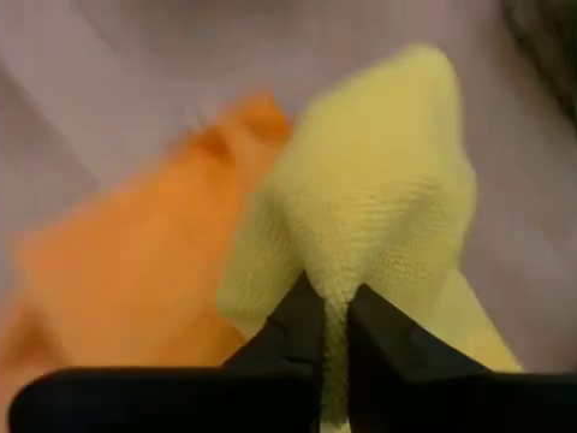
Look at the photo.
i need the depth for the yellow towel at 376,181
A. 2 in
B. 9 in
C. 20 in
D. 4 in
D
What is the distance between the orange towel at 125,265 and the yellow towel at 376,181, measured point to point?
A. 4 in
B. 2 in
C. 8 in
A
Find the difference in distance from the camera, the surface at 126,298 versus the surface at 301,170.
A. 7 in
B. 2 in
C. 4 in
B
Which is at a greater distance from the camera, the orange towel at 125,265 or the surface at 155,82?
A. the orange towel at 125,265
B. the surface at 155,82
B
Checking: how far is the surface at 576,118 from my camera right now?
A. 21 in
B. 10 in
B
